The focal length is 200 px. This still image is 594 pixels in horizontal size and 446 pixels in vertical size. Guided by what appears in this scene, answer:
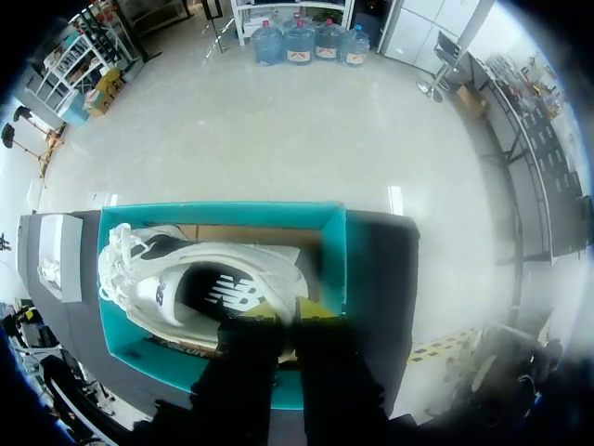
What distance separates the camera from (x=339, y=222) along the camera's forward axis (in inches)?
9.19

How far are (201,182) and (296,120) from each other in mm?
774

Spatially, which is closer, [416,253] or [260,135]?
[416,253]

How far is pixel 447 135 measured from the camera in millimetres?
1238

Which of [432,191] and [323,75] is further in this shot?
[323,75]

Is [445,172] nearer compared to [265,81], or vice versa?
[445,172]

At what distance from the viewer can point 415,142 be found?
3.906 ft

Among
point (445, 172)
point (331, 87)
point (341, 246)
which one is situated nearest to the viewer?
point (341, 246)

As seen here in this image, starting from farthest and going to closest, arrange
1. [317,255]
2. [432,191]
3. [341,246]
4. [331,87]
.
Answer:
[331,87], [432,191], [317,255], [341,246]

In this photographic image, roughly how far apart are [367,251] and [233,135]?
4.073 feet

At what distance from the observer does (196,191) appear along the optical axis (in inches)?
46.00

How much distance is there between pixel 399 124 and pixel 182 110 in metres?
1.856

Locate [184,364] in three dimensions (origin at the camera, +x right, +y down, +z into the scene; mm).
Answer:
(-200, 261, 259)

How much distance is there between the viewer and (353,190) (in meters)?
1.116

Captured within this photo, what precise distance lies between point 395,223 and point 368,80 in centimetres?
175.7

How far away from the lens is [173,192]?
3.849 feet

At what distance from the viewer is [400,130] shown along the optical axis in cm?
120.0

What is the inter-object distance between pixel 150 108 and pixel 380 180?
88.38 inches

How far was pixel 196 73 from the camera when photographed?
4.714 ft

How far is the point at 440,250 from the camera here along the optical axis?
809mm

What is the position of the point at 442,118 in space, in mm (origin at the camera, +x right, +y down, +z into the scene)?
(1499, -1059, 1279)

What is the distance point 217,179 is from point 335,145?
793mm

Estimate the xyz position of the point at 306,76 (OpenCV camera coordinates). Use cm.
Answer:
(14.2, -131.4, 136.3)
